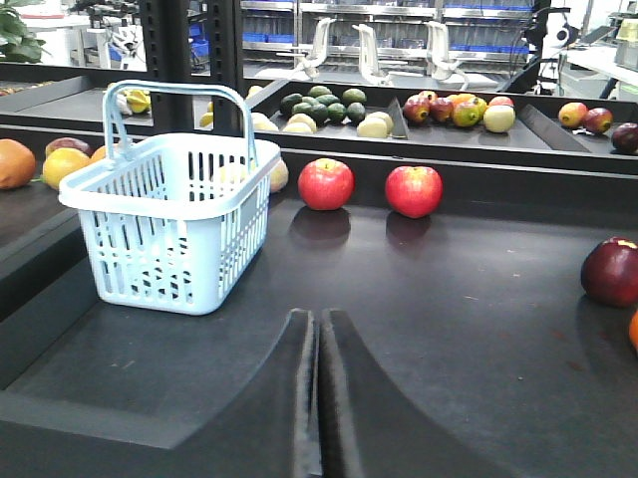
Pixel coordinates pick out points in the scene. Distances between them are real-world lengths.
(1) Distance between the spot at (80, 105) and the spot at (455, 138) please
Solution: 46.2 inches
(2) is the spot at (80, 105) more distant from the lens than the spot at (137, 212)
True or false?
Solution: true
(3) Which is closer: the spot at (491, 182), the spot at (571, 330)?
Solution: the spot at (571, 330)
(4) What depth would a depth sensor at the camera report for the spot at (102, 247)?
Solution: 21.8 inches
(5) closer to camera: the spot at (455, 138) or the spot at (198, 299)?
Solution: the spot at (198, 299)
